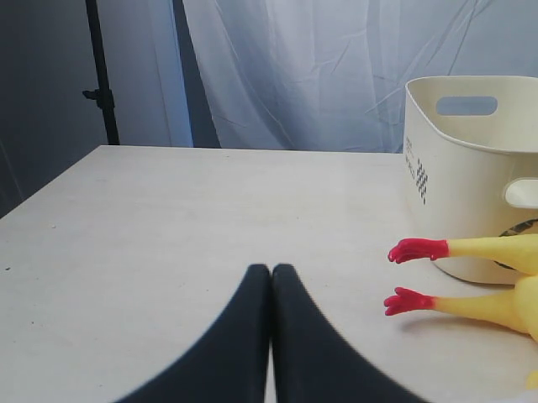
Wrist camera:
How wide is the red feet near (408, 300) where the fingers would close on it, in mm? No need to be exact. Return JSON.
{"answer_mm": 17}
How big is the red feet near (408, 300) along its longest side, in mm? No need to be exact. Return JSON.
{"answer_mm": 39}
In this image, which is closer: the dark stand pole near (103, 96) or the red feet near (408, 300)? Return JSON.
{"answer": "red feet"}
